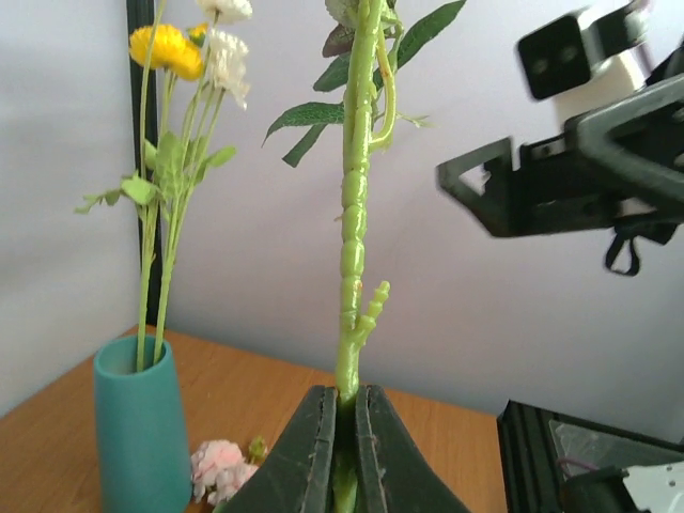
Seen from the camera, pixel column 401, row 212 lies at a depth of 68.3 centimeters.
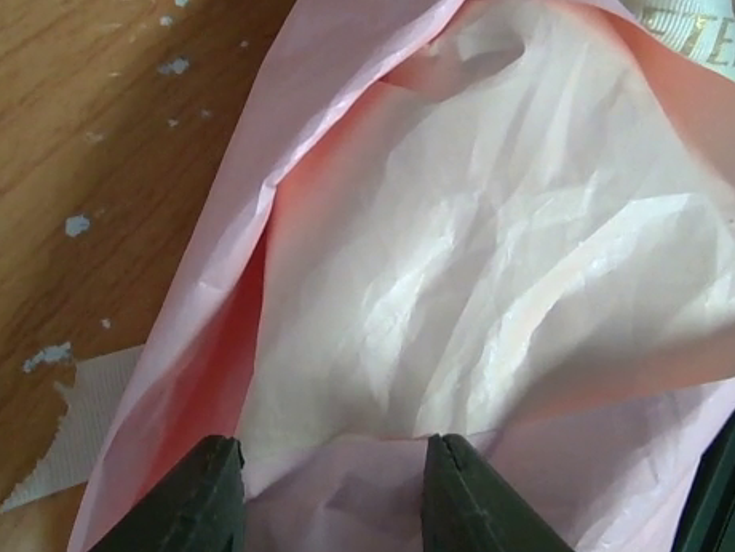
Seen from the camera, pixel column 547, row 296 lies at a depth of 10.4 centimeters.
